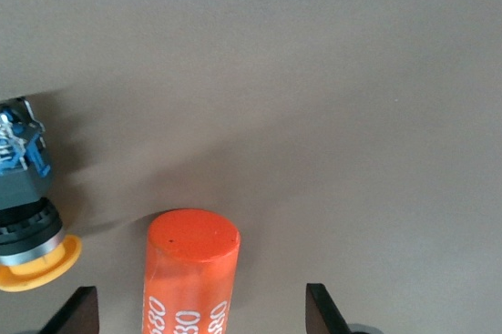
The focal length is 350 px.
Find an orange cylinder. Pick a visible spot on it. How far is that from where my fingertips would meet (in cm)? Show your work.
Where the fingertips would meet: pixel (203, 292), depth ~ 16.4 cm
Orange cylinder: pixel (193, 244), depth ~ 16.5 cm
Ahead = object depth - fingertip depth = 16.5 - 16.4 = 0.1 cm
Right of the fingertips ~ -0.5 cm
Down from the fingertips ~ -2.3 cm
Straight-line distance = sqrt(ahead**2 + right**2 + down**2) = sqrt(0.1**2 + (-0.5)**2 + (-2.3)**2) = 2.4 cm
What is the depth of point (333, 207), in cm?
21.8
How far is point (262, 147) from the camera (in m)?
0.190
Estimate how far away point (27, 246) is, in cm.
15.0
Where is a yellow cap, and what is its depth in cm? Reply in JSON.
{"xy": [27, 276], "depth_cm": 15.5}
